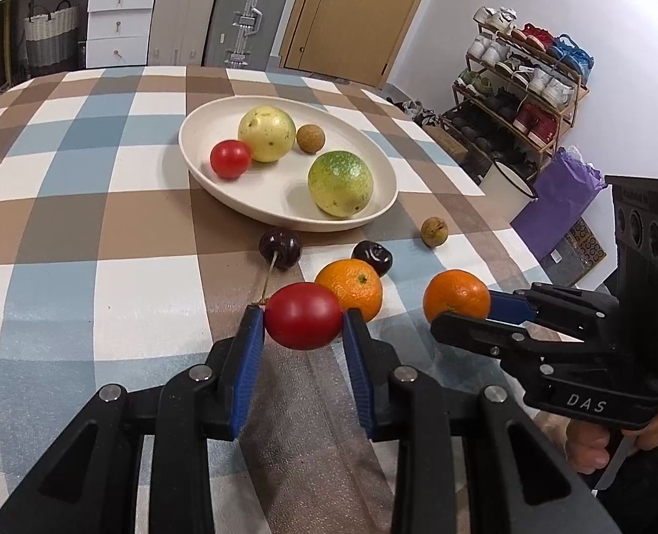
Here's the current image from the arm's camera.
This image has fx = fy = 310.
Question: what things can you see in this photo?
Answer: there's a plate, some small fruits and tomatoes on a checked tablecloth, two black grippers, a shoe rack, a door, a purple bag and some drawers.

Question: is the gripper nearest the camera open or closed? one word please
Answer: open

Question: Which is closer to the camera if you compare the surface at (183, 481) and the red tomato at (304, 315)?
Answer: The surface at (183, 481) and the red tomato at (304, 315) differ in depth, and the closer of them is the surface at (183, 481).

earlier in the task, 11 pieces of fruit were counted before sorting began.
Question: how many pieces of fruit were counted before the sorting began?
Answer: 11 pieces of fruit were counted before sorting began.

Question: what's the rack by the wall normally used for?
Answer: it's normally used for storing shoes.

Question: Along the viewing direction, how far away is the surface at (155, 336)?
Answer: Along the camera's viewing axis, the surface at (155, 336) is 13.8 cm out.

